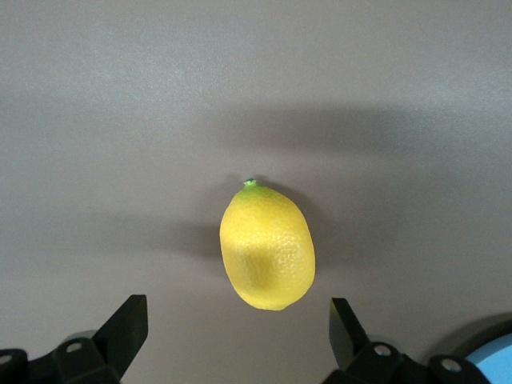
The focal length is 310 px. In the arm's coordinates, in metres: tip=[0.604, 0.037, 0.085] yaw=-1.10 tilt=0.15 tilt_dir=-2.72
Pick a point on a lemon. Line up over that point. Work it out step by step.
Lemon: pixel (267, 247)
Spot straight below the gripper: (242, 280)
Offset right in the picture ≈ 0.016 m
Offset up in the picture ≈ 0.022 m
Picture right, in the arm's axes = (cos(yaw), sin(yaw)) = (cos(-1.10), sin(-1.10)) = (0.454, -0.891)
Picture up, in the arm's axes = (-sin(yaw), cos(yaw)) = (0.891, 0.454)
Move = offset right × picture right + offset up × picture up = 0.016 × (0.454, -0.891) + 0.022 × (0.891, 0.454) = (0.027, -0.004) m
New position = tip + move = (0.604, 0.037) + (0.027, -0.004) = (0.631, 0.033) m
Distance to move = √(0.027² + (-0.004)²) = 0.027 m
Lined up before the move (within 0.02 m)? 0.027 ≥ 0.02, so no
